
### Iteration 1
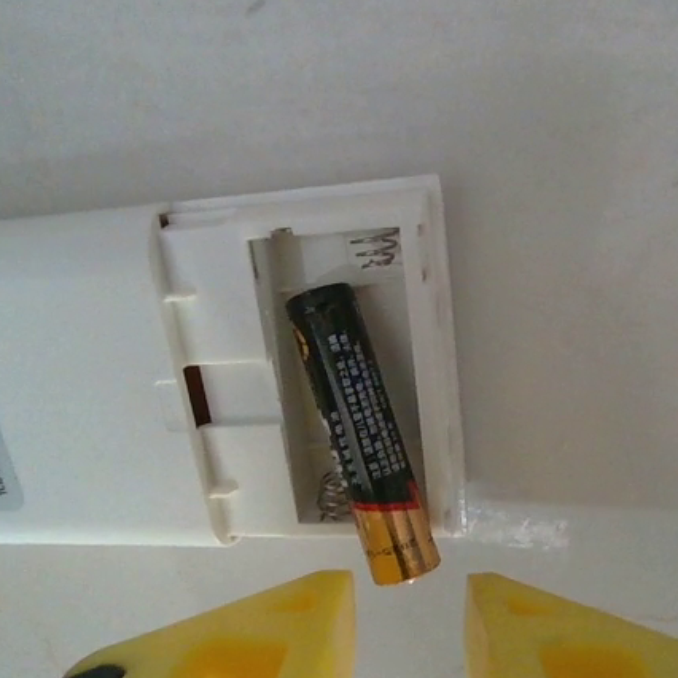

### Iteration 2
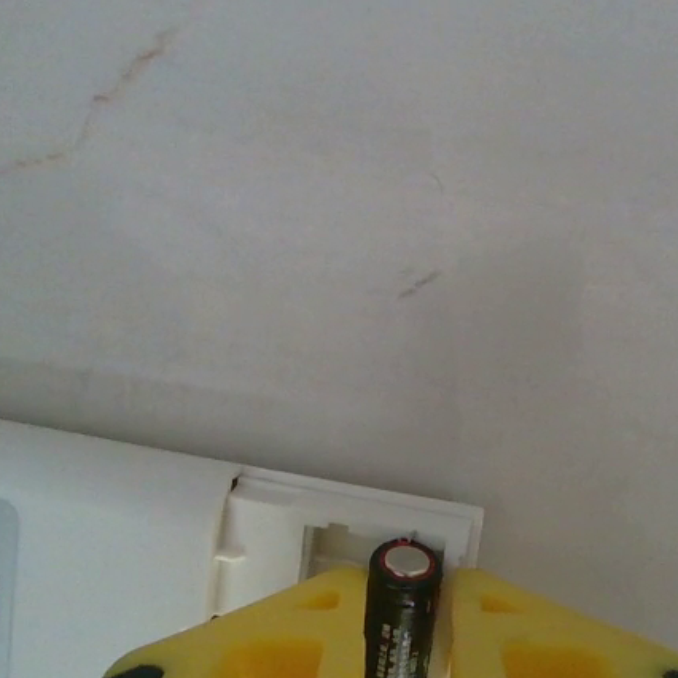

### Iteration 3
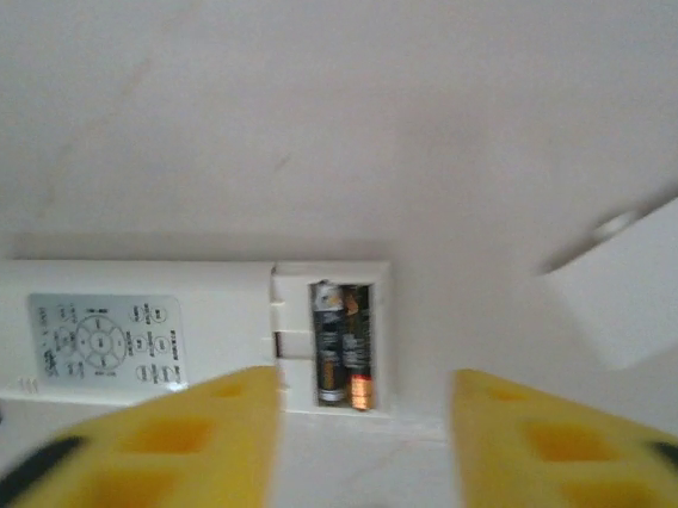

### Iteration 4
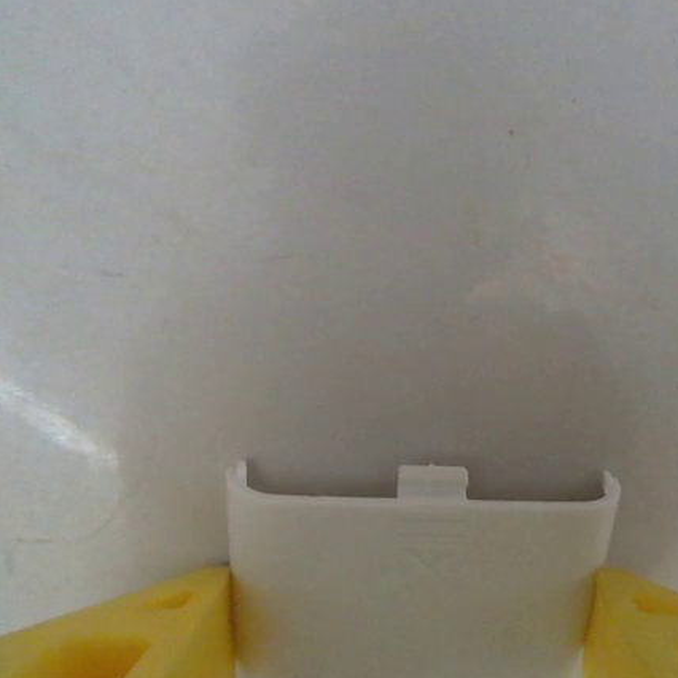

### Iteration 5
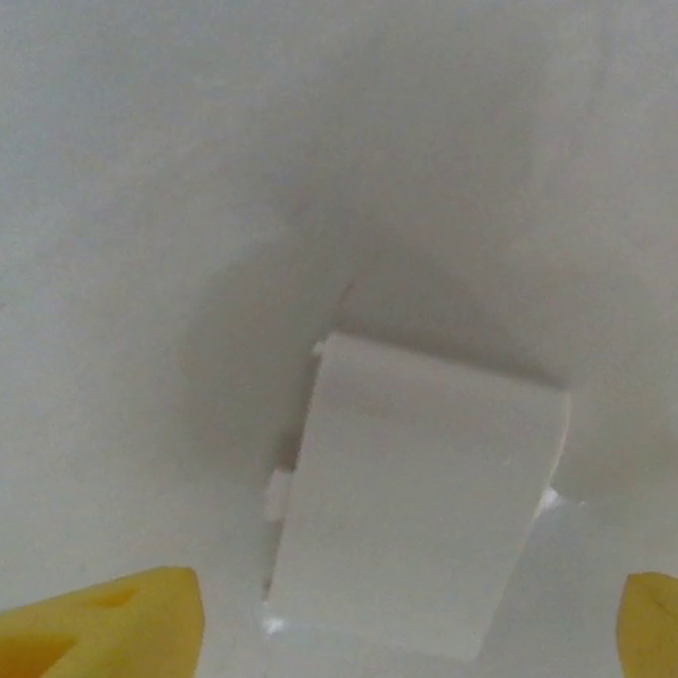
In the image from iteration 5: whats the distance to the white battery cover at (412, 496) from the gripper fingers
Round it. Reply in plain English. About 2cm.
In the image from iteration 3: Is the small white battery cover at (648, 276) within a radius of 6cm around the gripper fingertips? no
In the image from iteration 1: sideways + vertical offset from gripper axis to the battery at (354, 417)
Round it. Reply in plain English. 1cm to the left and 3cm up, roughly.
